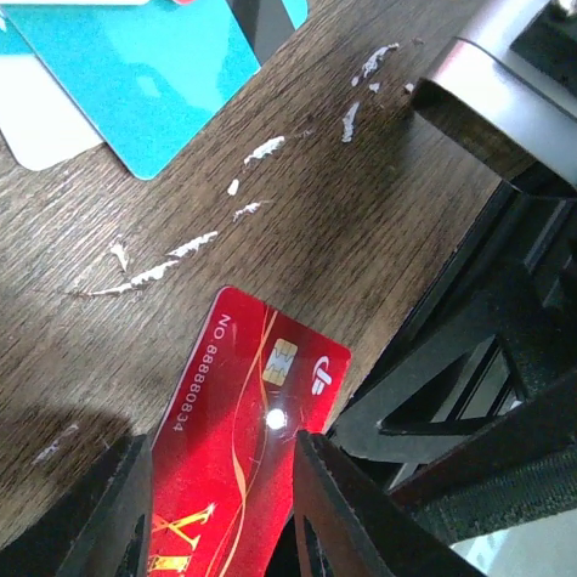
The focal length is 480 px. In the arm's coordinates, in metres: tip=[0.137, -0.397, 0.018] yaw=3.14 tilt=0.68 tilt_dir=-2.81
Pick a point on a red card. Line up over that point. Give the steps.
Red card: pixel (261, 379)
Spot straight below the gripper: (188, 437)
Offset right in the image: about 0.022 m
Offset up in the image: about 0.008 m
Image right, in the arm's axes = (cos(yaw), sin(yaw)) = (cos(3.14), sin(3.14)) = (-1.000, 0.002)
Image up, in the arm's axes = (-sin(yaw), cos(yaw)) = (-0.002, -1.000)
Move = offset right * image right + offset up * image up = 0.022 * (-1.000, 0.002) + 0.008 * (-0.002, -1.000) = (-0.022, -0.008) m
Goal = tip + move = (0.137, -0.397) + (-0.022, -0.008) = (0.115, -0.405) m
Distance to move = sqrt((-0.022)^2 + (-0.008)^2) = 0.023 m
Lined up before moving (within 0.02 m)? 0.023 >= 0.02, so no
